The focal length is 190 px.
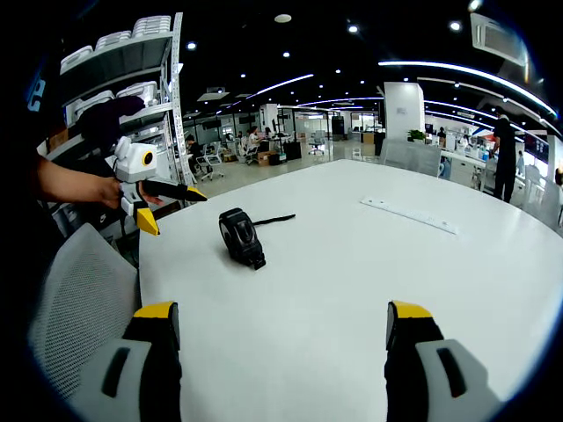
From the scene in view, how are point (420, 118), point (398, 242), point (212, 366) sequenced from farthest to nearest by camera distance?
point (420, 118)
point (398, 242)
point (212, 366)

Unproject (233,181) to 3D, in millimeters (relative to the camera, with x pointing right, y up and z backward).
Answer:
(-1104, 765, -3837)

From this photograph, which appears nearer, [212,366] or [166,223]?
[212,366]

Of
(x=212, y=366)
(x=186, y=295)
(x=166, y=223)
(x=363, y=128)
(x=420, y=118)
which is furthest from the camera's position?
(x=363, y=128)

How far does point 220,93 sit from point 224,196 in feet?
17.43

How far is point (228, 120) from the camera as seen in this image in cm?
560.9

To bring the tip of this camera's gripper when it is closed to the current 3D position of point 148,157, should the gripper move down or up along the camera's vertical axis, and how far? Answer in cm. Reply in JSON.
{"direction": "up", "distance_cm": 16.7}

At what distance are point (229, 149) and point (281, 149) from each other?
1790 millimetres

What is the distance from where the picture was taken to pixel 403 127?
13.957 ft

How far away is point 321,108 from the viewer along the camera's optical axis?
18.112 ft

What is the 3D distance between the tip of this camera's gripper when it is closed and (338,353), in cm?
10.8

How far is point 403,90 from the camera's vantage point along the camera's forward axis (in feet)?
12.61

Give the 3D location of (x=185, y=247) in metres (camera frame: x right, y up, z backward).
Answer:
(-0.226, -0.069, -0.375)

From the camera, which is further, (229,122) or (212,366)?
(229,122)

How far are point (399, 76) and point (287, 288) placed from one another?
6379mm

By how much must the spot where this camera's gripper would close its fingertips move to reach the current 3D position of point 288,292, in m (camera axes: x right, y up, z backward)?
(0.001, -0.045, -0.125)

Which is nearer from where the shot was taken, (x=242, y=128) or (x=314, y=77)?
(x=314, y=77)

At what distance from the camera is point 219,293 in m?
0.26

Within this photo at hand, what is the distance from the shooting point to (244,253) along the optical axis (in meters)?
0.30

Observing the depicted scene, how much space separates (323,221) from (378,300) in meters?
0.24

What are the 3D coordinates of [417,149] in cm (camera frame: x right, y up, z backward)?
(84.2, 43.4, -90.7)

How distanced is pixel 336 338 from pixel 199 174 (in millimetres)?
4935

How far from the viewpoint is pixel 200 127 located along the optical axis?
529.1cm

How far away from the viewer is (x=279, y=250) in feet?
1.13

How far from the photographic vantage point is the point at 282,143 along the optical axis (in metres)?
5.32

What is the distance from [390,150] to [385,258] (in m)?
1.09

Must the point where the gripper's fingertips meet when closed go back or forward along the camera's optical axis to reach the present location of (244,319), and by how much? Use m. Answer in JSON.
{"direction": "forward", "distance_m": 0.086}
